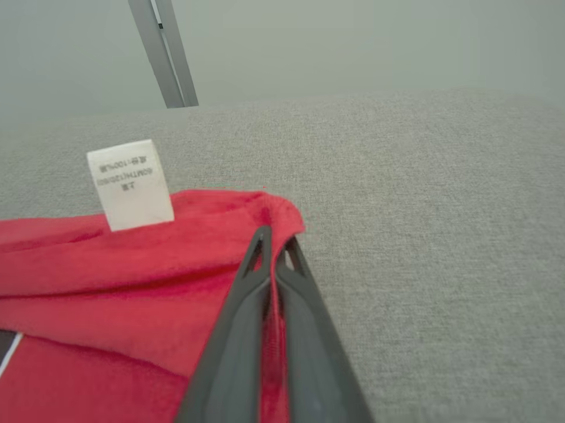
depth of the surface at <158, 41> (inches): 21.7
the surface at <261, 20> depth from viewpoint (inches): 20.8
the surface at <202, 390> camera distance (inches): 2.1
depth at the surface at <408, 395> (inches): 4.7
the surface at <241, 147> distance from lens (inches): 10.0
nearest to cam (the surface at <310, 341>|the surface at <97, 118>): surface at <310, 341>
